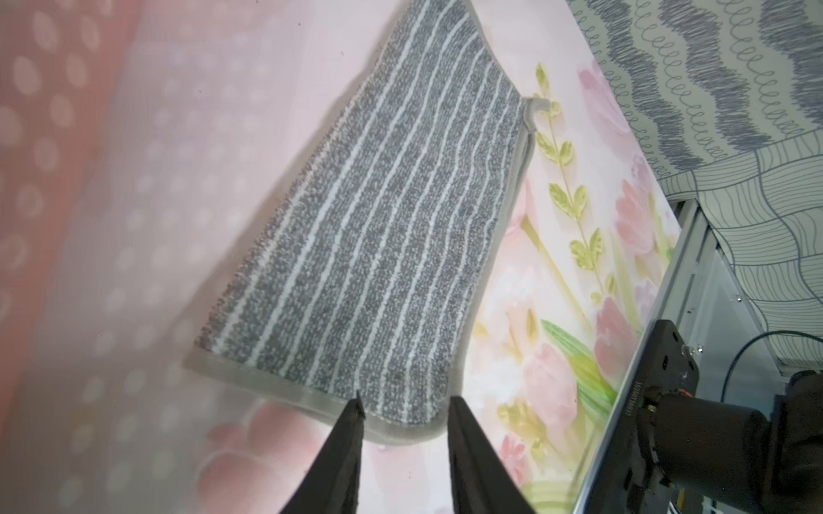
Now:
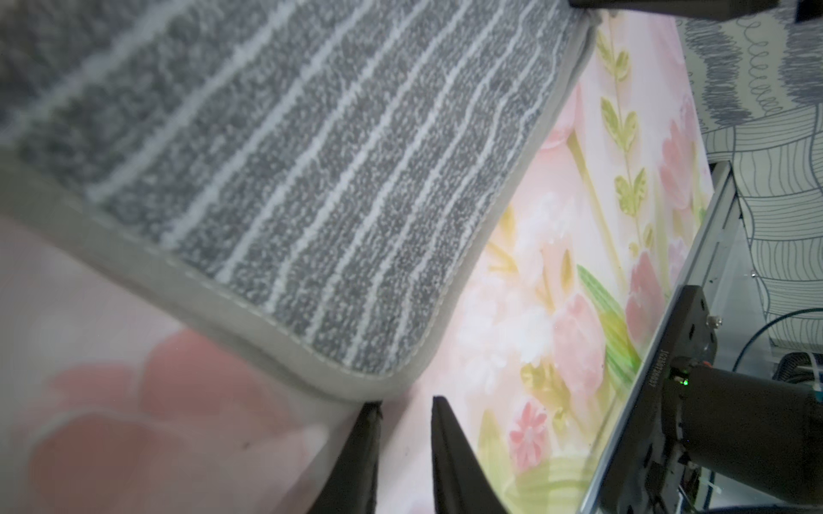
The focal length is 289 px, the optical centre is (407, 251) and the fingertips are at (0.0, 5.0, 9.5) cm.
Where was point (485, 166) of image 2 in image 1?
[463, 273]
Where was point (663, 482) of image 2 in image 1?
[641, 502]
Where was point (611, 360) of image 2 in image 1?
[584, 395]
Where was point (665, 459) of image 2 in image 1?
[646, 481]
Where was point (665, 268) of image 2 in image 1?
[633, 308]
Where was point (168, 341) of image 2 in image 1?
[262, 407]
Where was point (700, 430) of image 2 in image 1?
[668, 452]
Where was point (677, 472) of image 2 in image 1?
[659, 493]
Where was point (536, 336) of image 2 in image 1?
[509, 381]
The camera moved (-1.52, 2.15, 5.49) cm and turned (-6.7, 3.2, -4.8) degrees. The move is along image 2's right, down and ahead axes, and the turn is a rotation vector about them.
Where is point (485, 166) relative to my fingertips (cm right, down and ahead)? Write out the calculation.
Same point in image 1: (463, 273)
Lens distortion: small, but non-square pixels can throw off triangulation
Estimated depth ≈ 12.0 cm
Right of the camera ≈ 3.3 cm
Down from the camera ≈ -3.3 cm
From the fingertips = (right, down, depth) − fingertips = (3.3, -3.3, 12.0) − (0.0, 5.0, 9.5) = (3.3, -8.3, 2.5) cm
Between the fingers? no
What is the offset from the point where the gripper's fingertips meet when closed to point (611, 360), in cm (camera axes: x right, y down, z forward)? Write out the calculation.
Same point in image 1: (584, 395)
Lens distortion: small
Without the rotation = (584, 395) rotated by (6.7, -3.2, 4.8) degrees = (544, 364)
Parallax in x = 544 − 611 = -67 px
Pixels from centre = 544 − 407 = 137 px
Depth = (focal length × move right − pixels from centre × move ahead) ÷ parallax = (289 × (-1.52) − 137 × 5.49) ÷ (-67) = (-439.28 − 752.13) ÷ (-67) = -1191.41 ÷ (-67) = 17.8 cm
Right of the camera ≈ 12.6 cm
Down from the camera ≈ 6.4 cm
From the fingertips = (right, down, depth) − fingertips = (12.6, 6.4, 17.8) − (0.0, 5.0, 9.5) = (12.6, 1.4, 8.3) cm
Between the fingers? no
